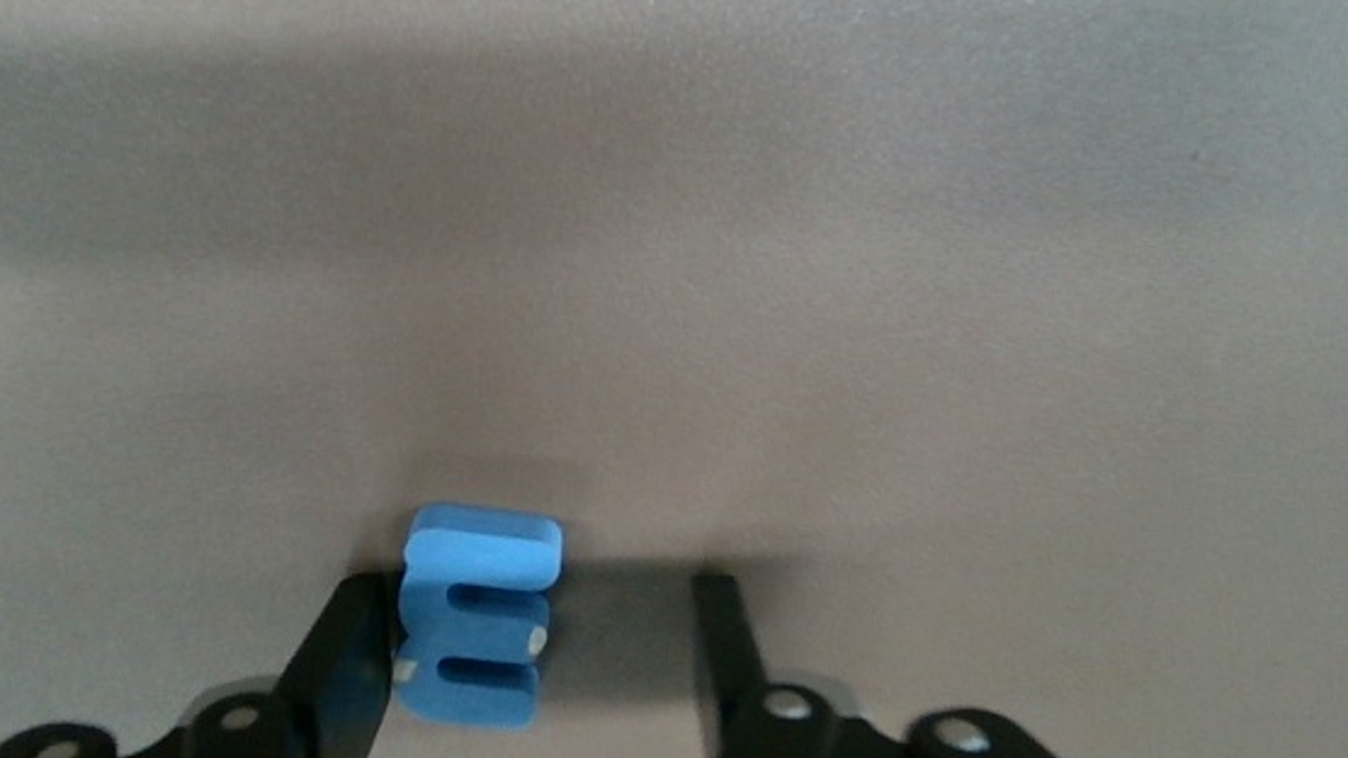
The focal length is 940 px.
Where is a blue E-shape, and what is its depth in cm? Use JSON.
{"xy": [479, 562], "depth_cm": 14.1}
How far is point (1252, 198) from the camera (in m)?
0.137
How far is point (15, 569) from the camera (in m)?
0.148
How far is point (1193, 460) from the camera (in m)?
0.150
